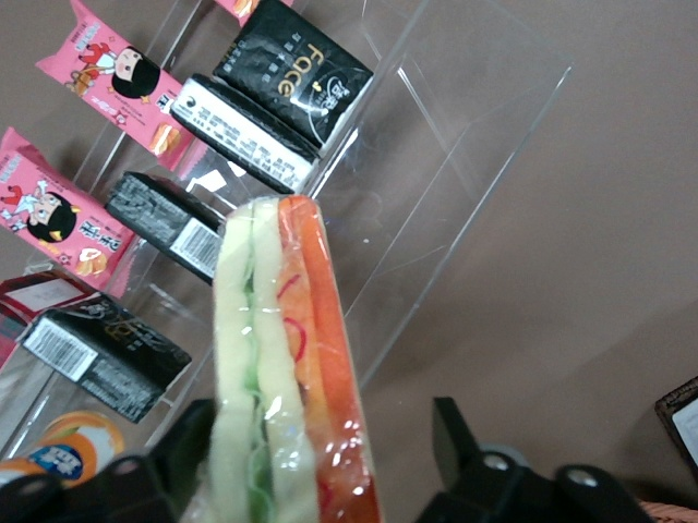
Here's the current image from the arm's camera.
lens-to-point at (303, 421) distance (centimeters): 13.5
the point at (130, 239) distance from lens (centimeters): 29.2
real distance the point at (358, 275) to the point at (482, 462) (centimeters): 26.8
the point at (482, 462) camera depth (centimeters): 9.8
